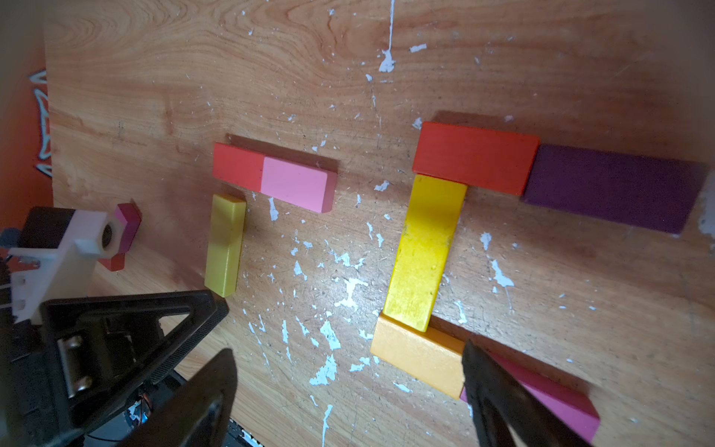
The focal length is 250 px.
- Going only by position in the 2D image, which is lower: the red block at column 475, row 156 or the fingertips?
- the fingertips
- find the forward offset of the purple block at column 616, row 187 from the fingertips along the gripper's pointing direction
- around 0.047 metres
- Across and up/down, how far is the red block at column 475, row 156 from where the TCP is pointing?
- right 0.068 metres; up 0.055 metres
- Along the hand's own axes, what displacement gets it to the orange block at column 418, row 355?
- right 0.043 metres; down 0.059 metres; forward 0.046 metres
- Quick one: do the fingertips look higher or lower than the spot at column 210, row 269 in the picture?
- lower
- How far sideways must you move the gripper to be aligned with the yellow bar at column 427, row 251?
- right 0.047 metres
